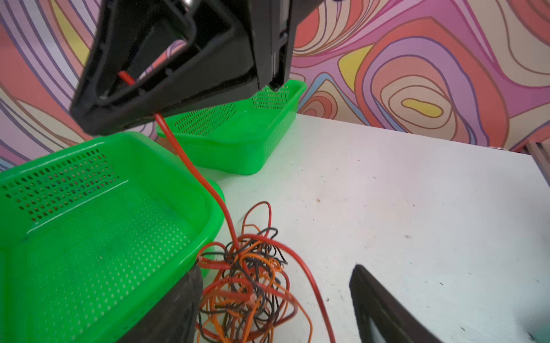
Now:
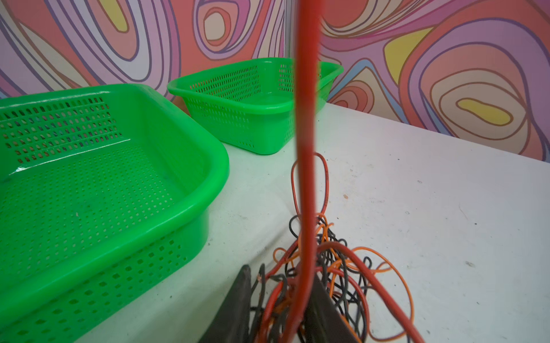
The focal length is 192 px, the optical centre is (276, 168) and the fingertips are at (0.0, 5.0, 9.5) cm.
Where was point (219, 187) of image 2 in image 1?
[221, 221]
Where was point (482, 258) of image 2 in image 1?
[416, 230]
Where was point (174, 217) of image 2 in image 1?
[192, 251]
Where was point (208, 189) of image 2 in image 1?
[213, 225]
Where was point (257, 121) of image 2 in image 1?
[239, 149]
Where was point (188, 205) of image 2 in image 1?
[201, 240]
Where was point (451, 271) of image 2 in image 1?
[394, 244]
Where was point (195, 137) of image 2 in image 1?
[193, 180]
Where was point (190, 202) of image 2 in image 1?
[202, 238]
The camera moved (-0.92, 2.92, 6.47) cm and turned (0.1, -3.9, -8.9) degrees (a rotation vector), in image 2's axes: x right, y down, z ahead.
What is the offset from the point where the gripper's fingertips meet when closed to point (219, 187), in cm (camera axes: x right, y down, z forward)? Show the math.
In image 1: (221, 221)
Lens distortion: small, but non-square pixels can throw off triangulation
Depth ≈ 14.4 cm
Right of the camera = (x - centre x) * depth / focal length = (219 - 276) * 14.4 / 192 = -4.3 cm
Down from the camera = (y - centre y) * depth / focal length = (187 - 168) * 14.4 / 192 = 1.4 cm
Offset = (right, down, depth) - fingertips = (-4.3, 1.4, 14.4) - (0.0, 5.0, 9.5) = (-4.3, -3.6, 4.9) cm
Between the fingers? no
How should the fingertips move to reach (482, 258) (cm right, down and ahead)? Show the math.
In image 1: (416, 230)
Lens distortion: small
Without the rotation = (416, 230) rotated by (-0.1, 3.9, 8.9) degrees = (425, 257)
Parallax in x = 425 - 482 = -57 px
Pixels from centre = 425 - 276 = 149 px
Depth = (focal length * move right - pixels from centre * move ahead) / parallax = (192 * (-0.92) - 149 * 6.47) / (-57) = (-176.64 - 964.03) / (-57) = -1140.67 / (-57) = 20.0 cm
Right of the camera ≈ 21.5 cm
Down from the camera ≈ 8.8 cm
Offset = (right, down, depth) - fingertips = (21.5, 8.8, 20.0) - (0.0, 5.0, 9.5) = (21.5, 3.8, 10.5) cm
Between the fingers? no
